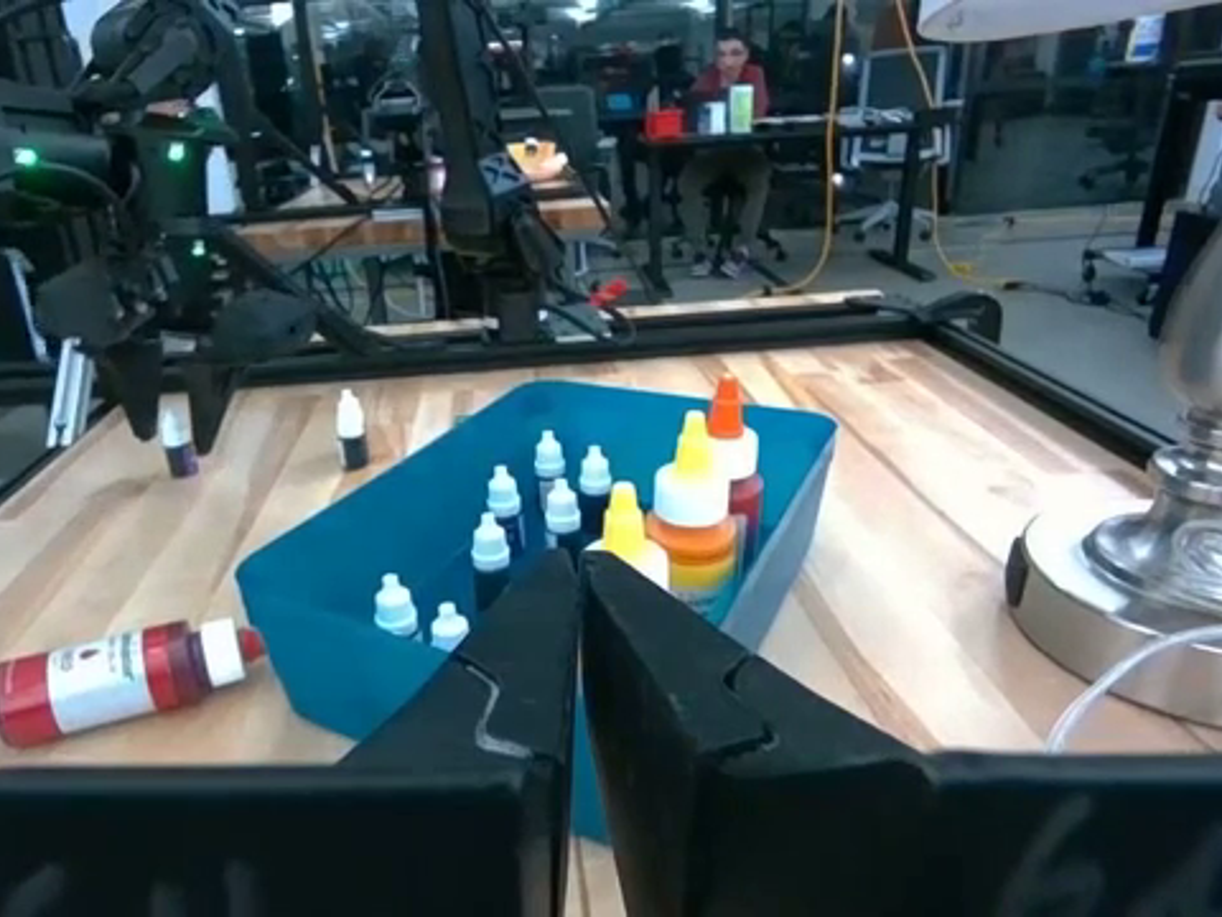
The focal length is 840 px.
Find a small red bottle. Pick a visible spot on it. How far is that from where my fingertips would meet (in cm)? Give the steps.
Where the fingertips would meet: pixel (595, 595), depth ≈ 10.9 cm
Small red bottle: pixel (126, 676), depth ≈ 33.6 cm
Ahead = object depth - fingertip depth = 33.6 - 10.9 = 22.7 cm
Right of the fingertips ≈ -16.7 cm
Down from the fingertips ≈ 7.2 cm
Straight-line distance = sqrt(ahead^2 + right^2 + down^2) = sqrt(22.7^2 + (-16.7)^2 + 7.2^2) = 29.1 cm
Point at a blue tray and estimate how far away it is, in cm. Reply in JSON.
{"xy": [393, 531], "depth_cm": 40.3}
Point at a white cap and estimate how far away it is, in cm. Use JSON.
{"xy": [393, 602], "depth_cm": 34.5}
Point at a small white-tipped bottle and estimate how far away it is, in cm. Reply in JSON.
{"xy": [551, 457], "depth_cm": 48.1}
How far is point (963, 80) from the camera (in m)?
4.161
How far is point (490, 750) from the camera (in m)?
0.060
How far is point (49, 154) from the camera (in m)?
0.463
